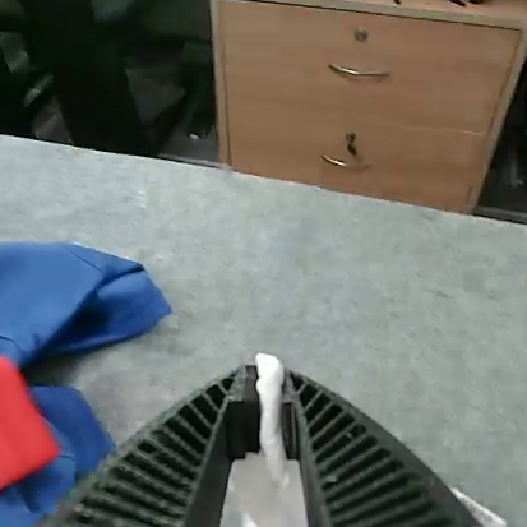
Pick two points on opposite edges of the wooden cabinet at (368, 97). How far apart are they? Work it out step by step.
Actual span: about 56.1 cm
Edge pixels: (218, 97), (511, 97)
Apparent span = 511 - 218 = 293 px
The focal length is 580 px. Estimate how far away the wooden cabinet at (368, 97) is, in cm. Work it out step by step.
Depth = focal length * actual span / apparent span = 580 * 56.1 / 293 = 111.1 cm
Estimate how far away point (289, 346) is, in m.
0.310
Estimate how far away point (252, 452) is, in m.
0.122
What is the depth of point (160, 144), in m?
1.601
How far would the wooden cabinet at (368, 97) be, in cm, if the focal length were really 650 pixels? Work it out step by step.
Depth = focal length * actual span / apparent span = 650 * 56.1 / 293 = 124.5 cm
